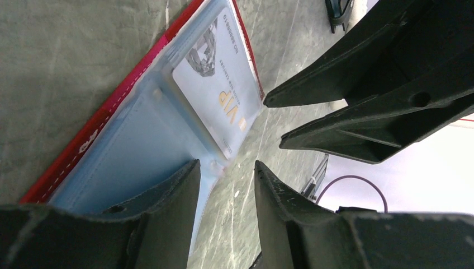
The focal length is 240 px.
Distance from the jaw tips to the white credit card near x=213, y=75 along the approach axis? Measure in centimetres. 3.0 centimetres more.
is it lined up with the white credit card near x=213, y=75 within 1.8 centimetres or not No
